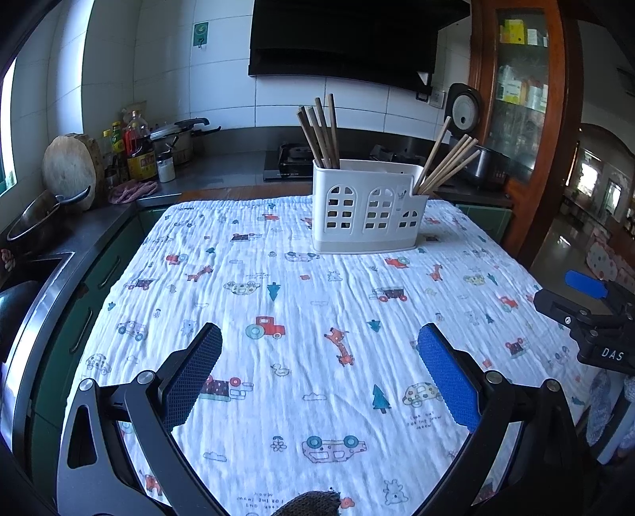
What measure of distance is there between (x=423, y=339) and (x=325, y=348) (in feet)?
0.56

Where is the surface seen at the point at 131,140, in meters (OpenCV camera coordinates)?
(-0.697, -0.426, 0.623)

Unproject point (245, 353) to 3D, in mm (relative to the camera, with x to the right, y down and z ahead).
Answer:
(-81, 104, 241)

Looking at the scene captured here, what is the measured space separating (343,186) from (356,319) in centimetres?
18.1

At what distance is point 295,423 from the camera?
0.18 meters

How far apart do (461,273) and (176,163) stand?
3.473ft

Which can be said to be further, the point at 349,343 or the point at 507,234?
the point at 507,234

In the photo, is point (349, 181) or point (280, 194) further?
point (280, 194)

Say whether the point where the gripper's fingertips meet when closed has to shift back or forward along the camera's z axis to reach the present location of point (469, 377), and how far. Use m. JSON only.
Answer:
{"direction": "back", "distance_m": 0.068}

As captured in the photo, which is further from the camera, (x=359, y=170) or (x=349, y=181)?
(x=359, y=170)

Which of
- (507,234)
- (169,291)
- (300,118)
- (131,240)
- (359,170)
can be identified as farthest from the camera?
(507,234)

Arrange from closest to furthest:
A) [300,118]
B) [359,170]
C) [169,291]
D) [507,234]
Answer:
[300,118] → [169,291] → [359,170] → [507,234]

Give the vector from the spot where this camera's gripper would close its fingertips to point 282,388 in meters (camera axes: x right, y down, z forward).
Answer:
(-0.036, 0.094, 0.081)

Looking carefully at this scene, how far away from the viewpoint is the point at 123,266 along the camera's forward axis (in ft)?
1.78

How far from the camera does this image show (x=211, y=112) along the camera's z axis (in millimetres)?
927

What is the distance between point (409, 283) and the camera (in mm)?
345

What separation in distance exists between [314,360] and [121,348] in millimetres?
239

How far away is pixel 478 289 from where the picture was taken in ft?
1.12

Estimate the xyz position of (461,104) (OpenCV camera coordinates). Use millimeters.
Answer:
(717, -769, 913)

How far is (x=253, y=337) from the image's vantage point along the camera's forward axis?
259 mm

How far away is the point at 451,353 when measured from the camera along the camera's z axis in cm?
7.8

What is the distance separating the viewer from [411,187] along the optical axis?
1.143 feet

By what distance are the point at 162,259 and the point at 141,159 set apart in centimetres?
59.4

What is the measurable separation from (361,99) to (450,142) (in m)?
0.48

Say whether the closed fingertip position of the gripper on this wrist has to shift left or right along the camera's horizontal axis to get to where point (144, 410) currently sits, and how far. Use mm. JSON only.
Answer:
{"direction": "left", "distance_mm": 47}

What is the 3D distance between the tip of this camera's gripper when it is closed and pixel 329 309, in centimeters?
17.3

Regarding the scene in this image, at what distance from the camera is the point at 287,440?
16.8 centimetres
